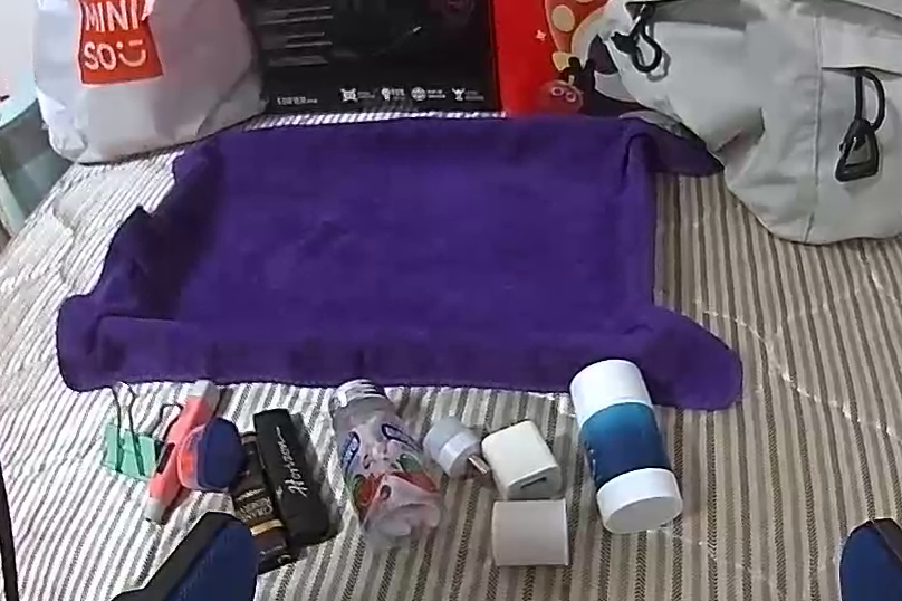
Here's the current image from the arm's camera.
How long is the blue-white container, as best you can tell?
A) 4.5 cm
B) 8.0 cm
C) 1.4 cm
D) 2.5 cm
Answer: B)
Estimate the blue-white container's real width, not how big it looks in the image.
A) 3.4 cm
B) 6.4 cm
Answer: A)
Find the distance between the blue-white container at <620, 431> and the purple towel at <433, 250>.
A) 19.1 cm
B) 11.2 cm
Answer: A)
depth of the blue-white container
A) 44.3 cm
B) 29.7 cm
Answer: B)
